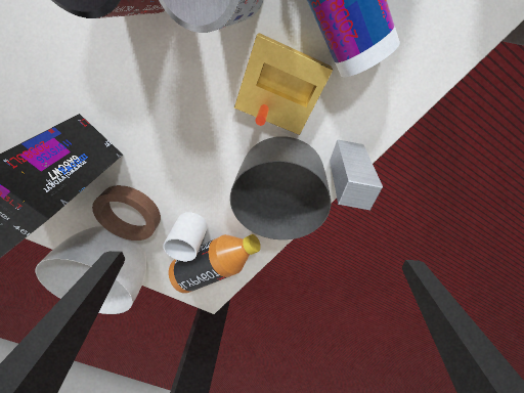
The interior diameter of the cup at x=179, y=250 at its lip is 5.0cm.
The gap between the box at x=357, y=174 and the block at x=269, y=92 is 5.0cm.
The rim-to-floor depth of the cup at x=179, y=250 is 5.7cm.
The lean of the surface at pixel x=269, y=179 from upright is 90°.
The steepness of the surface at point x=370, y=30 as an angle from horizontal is 13°.
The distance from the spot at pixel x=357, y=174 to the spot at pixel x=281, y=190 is 13.4cm.
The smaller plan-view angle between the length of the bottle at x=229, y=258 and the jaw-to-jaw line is 38°.
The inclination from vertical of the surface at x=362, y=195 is 90°.
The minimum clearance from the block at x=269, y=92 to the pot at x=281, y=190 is 1.3cm.
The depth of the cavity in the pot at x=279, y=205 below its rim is 6.2cm.
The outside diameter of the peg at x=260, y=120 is 1.1cm.
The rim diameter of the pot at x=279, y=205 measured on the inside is 12.2cm.
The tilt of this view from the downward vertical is 38°.
